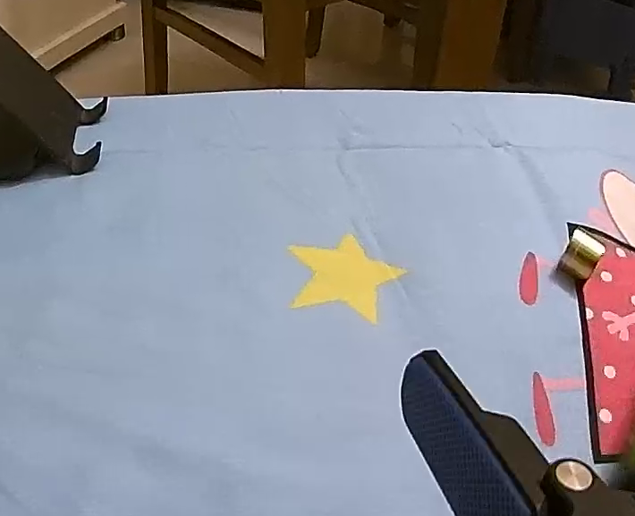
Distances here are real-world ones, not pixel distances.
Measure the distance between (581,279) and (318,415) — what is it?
143 mm

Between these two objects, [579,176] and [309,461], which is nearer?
[309,461]

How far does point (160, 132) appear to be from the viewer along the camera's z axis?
0.291 m

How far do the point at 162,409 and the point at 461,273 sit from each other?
13.9 cm

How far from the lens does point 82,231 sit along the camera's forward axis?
0.234m

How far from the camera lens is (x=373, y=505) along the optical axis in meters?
0.166

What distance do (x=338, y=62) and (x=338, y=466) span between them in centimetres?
127.1

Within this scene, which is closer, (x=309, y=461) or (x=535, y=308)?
(x=309, y=461)

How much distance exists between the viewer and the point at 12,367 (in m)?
0.181

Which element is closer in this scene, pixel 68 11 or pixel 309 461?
pixel 309 461

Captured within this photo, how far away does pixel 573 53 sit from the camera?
128.3 centimetres

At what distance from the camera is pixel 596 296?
0.775 ft

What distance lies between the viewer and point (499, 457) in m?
0.083

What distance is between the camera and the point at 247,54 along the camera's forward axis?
2.533 feet

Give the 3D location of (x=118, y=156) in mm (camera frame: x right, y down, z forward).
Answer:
(-105, -54, 274)

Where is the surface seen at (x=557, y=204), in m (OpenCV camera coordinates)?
(0.132, -0.025, 0.278)

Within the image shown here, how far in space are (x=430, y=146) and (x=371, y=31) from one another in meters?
1.304

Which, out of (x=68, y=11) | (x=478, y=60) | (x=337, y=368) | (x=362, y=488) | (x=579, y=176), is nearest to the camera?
(x=362, y=488)

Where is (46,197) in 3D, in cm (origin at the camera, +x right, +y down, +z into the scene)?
(-13.4, -2.9, 24.7)

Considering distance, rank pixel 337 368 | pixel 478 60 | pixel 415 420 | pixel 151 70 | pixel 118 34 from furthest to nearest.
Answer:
pixel 118 34 > pixel 151 70 > pixel 478 60 > pixel 337 368 > pixel 415 420

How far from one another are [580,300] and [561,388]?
1.98 inches

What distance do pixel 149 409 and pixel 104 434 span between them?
0.060 ft

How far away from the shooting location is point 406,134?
307 mm
